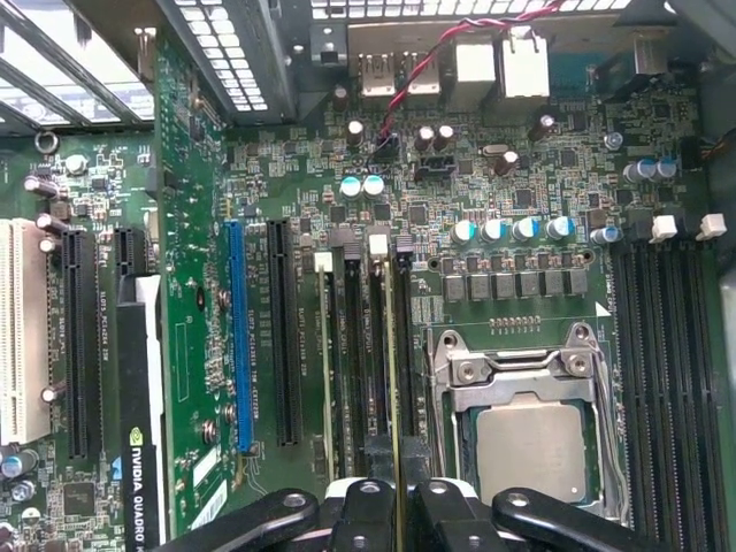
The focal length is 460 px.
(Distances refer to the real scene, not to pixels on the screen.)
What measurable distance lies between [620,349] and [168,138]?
188 millimetres

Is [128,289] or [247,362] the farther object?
[247,362]

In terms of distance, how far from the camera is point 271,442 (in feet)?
0.610

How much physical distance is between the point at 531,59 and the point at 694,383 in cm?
14.9

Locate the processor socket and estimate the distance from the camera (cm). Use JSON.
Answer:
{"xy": [530, 447], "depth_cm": 18.1}

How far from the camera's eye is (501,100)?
17.1 centimetres

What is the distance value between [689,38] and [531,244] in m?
0.099

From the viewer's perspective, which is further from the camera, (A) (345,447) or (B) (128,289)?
(A) (345,447)

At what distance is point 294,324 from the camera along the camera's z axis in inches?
7.28

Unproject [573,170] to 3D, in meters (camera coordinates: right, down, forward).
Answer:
(0.090, -0.048, 0.196)

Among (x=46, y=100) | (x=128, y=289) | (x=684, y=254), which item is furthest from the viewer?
(x=684, y=254)

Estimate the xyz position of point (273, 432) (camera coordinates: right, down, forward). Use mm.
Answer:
(-38, 62, 186)

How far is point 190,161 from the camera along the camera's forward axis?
0.139m

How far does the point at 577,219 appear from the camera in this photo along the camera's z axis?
195mm

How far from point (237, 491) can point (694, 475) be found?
7.45 inches

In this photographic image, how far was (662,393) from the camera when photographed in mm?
190

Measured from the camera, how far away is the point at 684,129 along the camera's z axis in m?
0.199

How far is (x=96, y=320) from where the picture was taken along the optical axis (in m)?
0.184
